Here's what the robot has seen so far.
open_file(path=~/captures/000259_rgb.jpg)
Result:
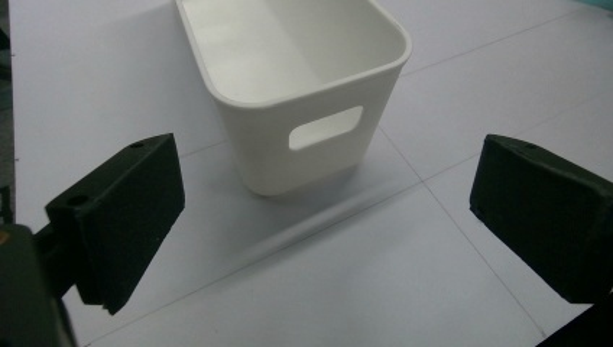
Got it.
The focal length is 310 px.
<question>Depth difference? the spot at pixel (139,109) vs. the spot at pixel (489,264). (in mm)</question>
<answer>approximately 58 mm</answer>
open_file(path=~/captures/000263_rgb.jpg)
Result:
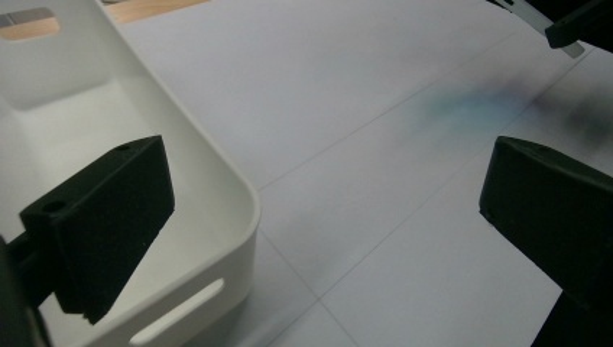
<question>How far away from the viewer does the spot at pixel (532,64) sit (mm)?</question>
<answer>approximately 415 mm</answer>
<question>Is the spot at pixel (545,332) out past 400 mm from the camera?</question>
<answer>no</answer>
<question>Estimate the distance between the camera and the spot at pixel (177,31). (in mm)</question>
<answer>approximately 382 mm</answer>
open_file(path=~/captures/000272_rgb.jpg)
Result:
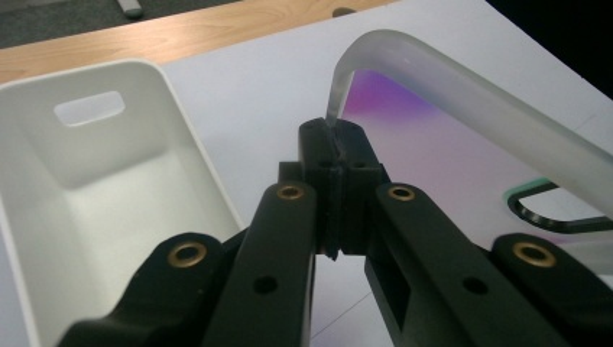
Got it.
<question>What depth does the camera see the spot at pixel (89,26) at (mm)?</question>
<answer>approximately 1218 mm</answer>
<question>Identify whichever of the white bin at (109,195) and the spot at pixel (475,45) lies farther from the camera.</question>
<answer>the spot at pixel (475,45)</answer>
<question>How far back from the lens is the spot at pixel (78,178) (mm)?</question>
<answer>approximately 240 mm</answer>
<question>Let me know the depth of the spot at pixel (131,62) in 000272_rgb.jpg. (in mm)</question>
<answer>approximately 200 mm</answer>
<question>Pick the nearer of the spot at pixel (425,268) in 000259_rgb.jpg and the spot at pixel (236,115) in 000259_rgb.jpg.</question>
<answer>the spot at pixel (236,115) in 000259_rgb.jpg</answer>
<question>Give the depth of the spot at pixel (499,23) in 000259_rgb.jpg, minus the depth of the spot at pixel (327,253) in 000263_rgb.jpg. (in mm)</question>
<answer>88 mm</answer>
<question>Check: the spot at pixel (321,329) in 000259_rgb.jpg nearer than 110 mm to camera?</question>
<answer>no</answer>
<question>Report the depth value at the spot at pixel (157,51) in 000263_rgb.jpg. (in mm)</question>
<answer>approximately 353 mm</answer>
